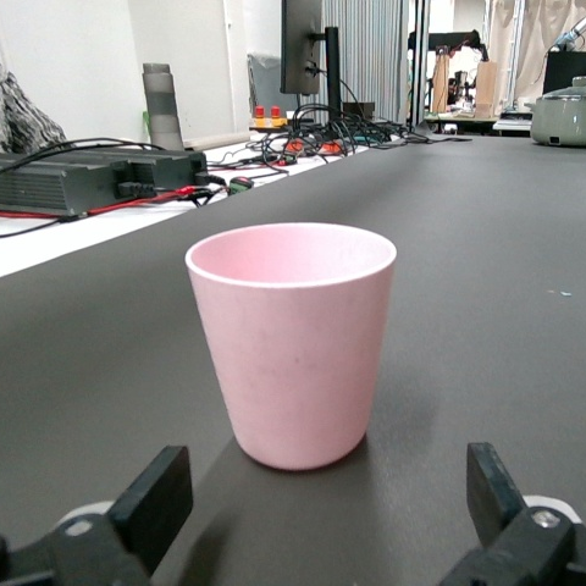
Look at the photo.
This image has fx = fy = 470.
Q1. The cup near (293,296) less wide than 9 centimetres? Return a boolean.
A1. True

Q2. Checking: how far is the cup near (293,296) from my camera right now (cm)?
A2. ~14.2 centimetres.

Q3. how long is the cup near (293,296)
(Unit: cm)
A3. ~10.2 centimetres.

